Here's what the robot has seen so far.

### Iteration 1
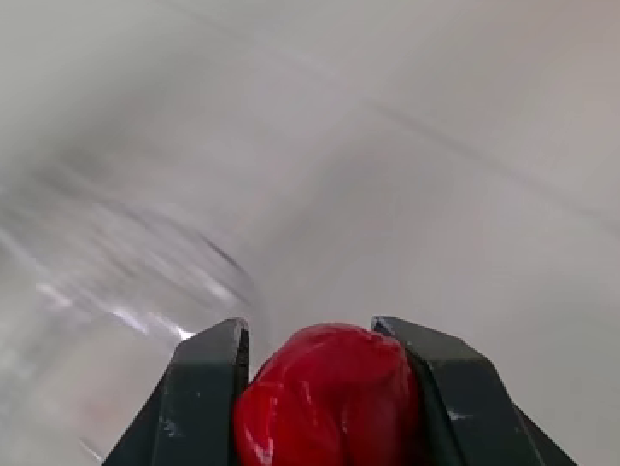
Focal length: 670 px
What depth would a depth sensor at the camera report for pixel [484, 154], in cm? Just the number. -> 32.1
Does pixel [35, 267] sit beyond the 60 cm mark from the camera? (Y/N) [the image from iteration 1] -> N.

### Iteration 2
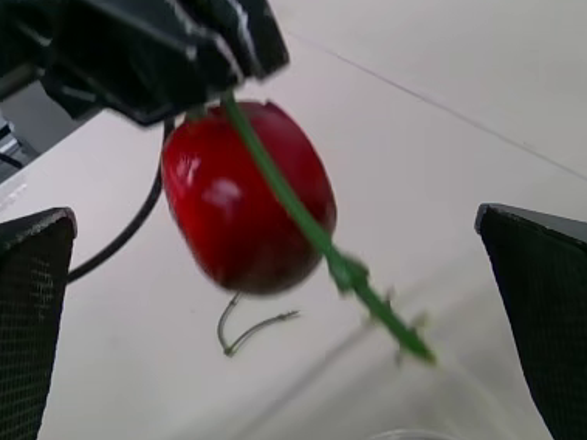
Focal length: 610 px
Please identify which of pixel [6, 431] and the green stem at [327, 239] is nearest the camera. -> pixel [6, 431]

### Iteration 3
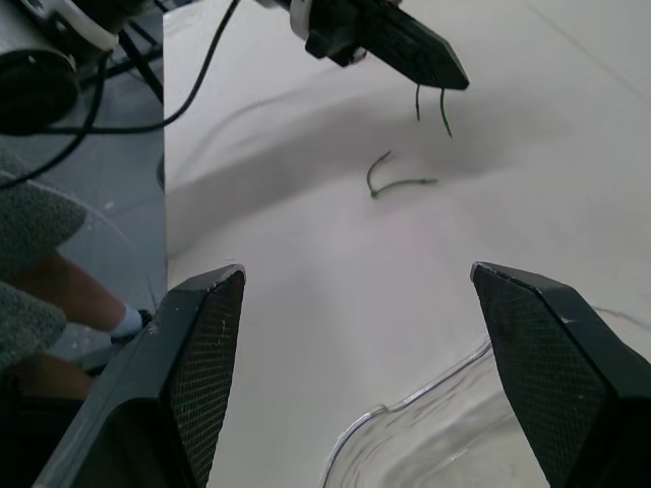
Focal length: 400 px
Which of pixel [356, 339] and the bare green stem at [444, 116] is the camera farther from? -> bare green stem at [444, 116]
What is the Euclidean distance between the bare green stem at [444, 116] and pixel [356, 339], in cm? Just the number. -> 20.0

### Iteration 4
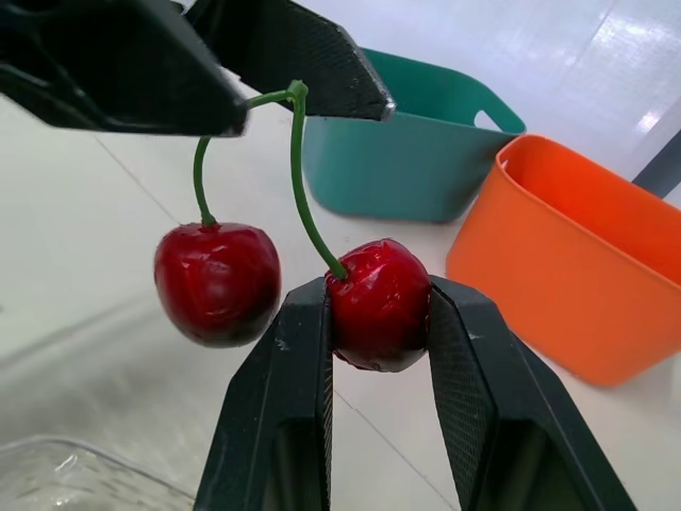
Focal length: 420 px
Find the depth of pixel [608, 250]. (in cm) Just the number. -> 35.0
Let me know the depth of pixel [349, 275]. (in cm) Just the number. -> 9.0
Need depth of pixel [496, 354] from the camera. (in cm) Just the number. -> 6.4
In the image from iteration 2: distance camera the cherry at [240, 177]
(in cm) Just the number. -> 8.7
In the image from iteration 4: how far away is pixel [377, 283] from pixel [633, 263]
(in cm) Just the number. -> 34.9

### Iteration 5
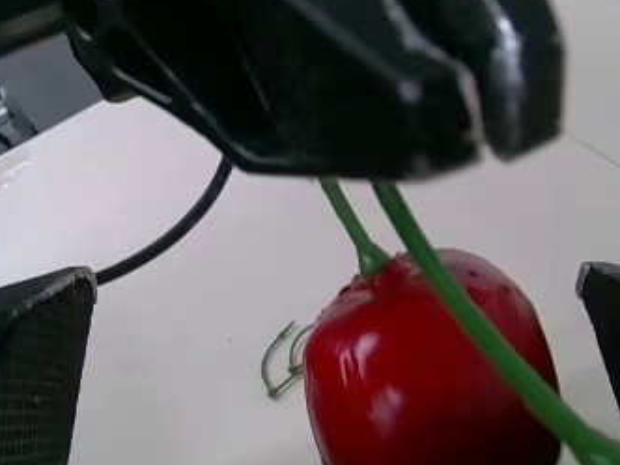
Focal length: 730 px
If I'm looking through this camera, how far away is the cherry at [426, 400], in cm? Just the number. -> 7.8
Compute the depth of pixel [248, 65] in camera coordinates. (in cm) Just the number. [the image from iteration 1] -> 38.3

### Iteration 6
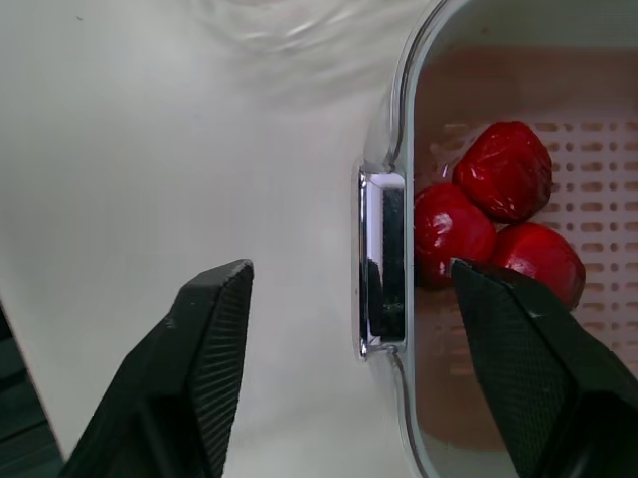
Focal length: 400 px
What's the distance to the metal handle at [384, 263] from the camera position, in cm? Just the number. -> 9.1
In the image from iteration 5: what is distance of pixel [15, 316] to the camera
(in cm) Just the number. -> 7.2
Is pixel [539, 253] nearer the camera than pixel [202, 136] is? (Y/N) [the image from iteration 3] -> Y.
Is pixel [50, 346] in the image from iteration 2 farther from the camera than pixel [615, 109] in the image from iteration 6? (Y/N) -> N.
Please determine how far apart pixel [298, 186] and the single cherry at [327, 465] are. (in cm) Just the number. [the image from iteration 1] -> 27.0
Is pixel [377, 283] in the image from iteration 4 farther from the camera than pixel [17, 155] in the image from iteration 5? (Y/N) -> N.
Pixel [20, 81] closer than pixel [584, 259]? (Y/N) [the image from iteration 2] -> N.
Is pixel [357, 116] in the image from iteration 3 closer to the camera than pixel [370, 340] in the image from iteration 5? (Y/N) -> N.
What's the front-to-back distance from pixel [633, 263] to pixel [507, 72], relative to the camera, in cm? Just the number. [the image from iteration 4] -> 32.3
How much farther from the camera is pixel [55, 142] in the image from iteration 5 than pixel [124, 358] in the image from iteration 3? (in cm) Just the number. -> 64.4
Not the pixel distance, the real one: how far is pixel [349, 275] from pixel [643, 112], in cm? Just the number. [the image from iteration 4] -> 68.8
